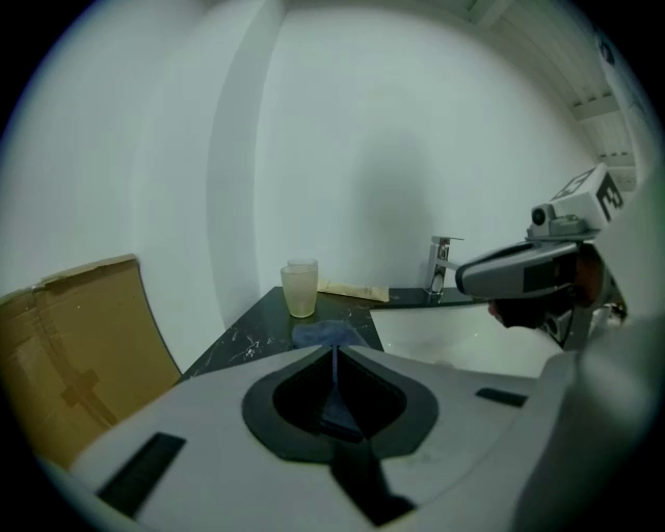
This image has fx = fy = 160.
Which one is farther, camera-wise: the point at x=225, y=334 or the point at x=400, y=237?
point at x=400, y=237
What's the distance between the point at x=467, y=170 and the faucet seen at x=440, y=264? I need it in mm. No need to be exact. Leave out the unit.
390
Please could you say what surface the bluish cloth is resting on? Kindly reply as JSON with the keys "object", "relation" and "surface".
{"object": "bluish cloth", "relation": "on", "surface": "dark countertop"}
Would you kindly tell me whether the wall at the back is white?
Yes, it is white.
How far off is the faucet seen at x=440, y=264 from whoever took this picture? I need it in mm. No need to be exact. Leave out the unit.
388
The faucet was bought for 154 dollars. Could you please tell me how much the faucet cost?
The faucet cost 154 dollars.
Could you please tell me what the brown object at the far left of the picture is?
It is a piece of cardboard, possibly a box.
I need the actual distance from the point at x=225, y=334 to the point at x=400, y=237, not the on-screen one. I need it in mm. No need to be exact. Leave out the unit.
507
